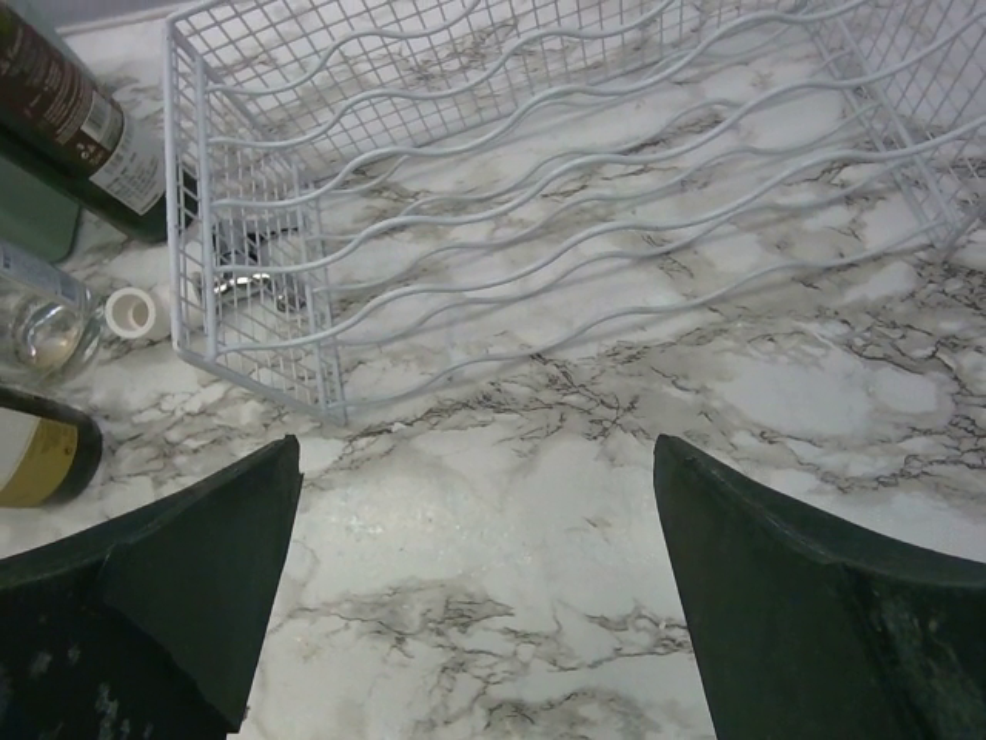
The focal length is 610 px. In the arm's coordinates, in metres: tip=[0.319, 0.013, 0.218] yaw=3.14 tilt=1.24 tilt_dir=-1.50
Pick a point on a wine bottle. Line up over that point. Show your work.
Wine bottle: at (67, 131)
Spot straight below the gripper: (573, 536)
Error right in the picture ≈ -0.285 m
Error up in the picture ≈ 0.241 m
Picture right, in the arm's axes = (cos(yaw), sin(yaw)) = (cos(3.14), sin(3.14)) = (-1.000, 0.002)
Picture up, in the arm's axes = (-sin(yaw), cos(yaw)) = (-0.002, -1.000)
Move = error right * picture right + error up * picture up = -0.285 * (-1.000, 0.002) + 0.241 * (-0.002, -1.000) = (0.285, -0.242) m
Goal = tip + move = (0.319, 0.013) + (0.285, -0.242) = (0.604, -0.229) m
Distance to move = sqrt(0.285^2 + (-0.242)^2) = 0.374 m
Lined up already (within 0.02 m)? 0.374 >= 0.02, so no
